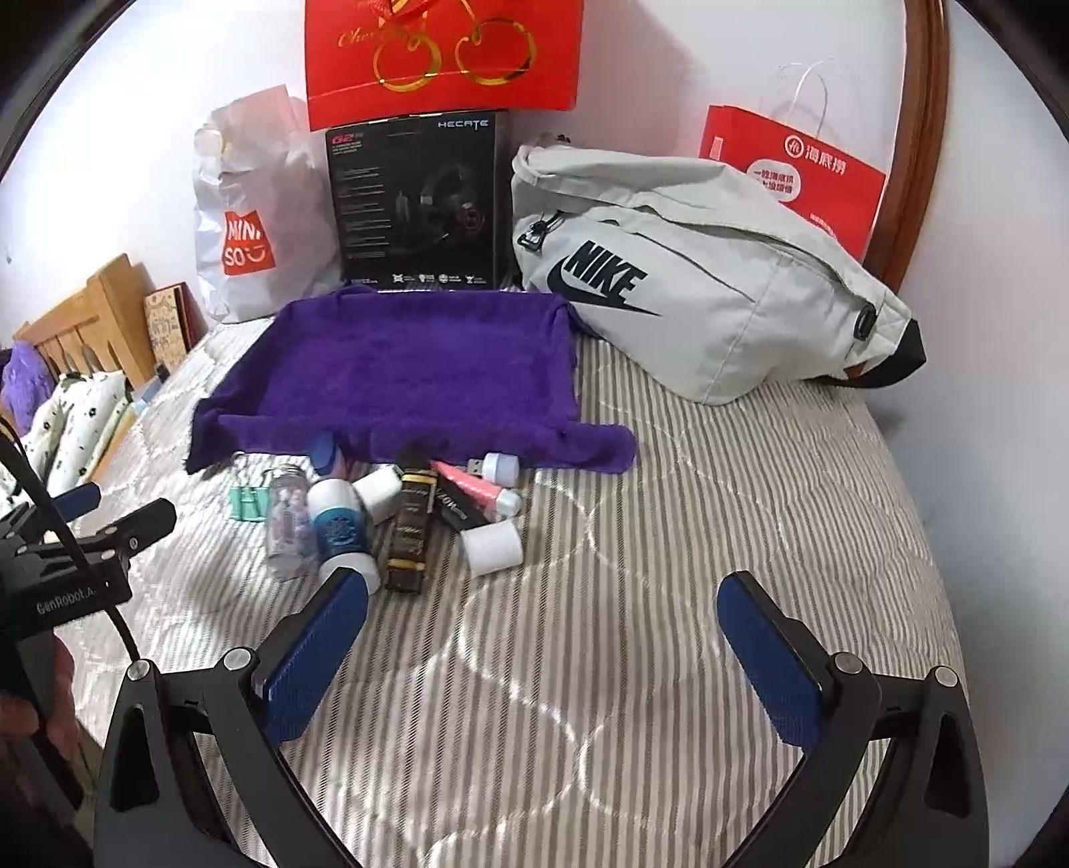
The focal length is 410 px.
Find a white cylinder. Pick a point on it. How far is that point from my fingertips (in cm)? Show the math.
Where the fingertips would meet: pixel (545, 567), depth ≈ 12.9 cm
White cylinder: pixel (493, 548), depth ≈ 23.3 cm
Forward = object depth - fingertip depth = 23.3 - 12.9 = 10.4 cm
Right of the fingertips ≈ -2.9 cm
Down from the fingertips ≈ 1.8 cm
Distance = √(forward² + right² + down²) = √(10.4² + (-2.9)² + 1.8²) = 10.9 cm
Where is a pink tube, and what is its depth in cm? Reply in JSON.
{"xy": [475, 491], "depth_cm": 27.6}
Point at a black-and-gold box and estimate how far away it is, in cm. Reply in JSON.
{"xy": [409, 535], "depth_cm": 24.2}
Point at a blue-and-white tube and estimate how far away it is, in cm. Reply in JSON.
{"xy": [341, 528], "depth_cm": 22.4}
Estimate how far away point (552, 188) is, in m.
0.355
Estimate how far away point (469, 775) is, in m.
0.164
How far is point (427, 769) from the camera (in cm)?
16.3
